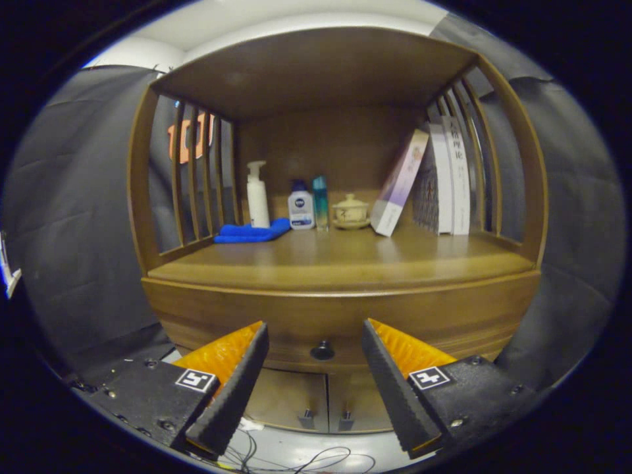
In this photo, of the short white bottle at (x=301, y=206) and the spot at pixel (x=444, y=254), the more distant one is the short white bottle at (x=301, y=206).
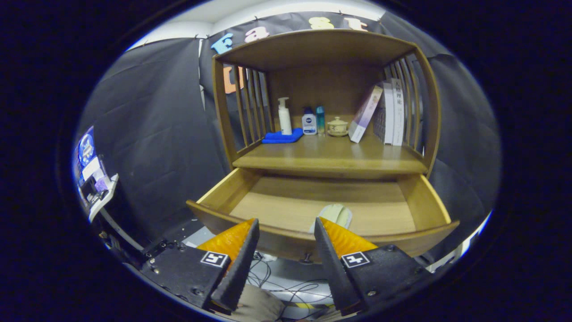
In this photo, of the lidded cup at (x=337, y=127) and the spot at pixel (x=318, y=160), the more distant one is the lidded cup at (x=337, y=127).
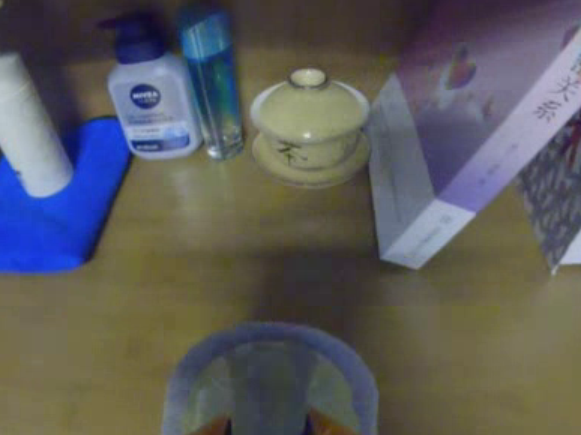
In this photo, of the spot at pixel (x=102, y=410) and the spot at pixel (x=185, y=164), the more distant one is the spot at pixel (x=185, y=164).
